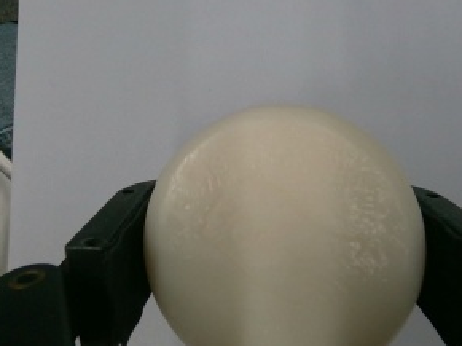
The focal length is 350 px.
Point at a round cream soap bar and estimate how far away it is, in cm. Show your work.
Location: (285, 249)
Edges: (145, 237), (422, 237)
Size in the image = 422 − 145 = 277 px
Real size ≈ 5.9 cm
Depth = focal length × real size / size in the image = 350 × 5.9 / 277 = 7.5 cm
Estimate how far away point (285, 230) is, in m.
0.069
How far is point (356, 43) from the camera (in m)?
0.128
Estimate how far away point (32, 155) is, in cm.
12.8
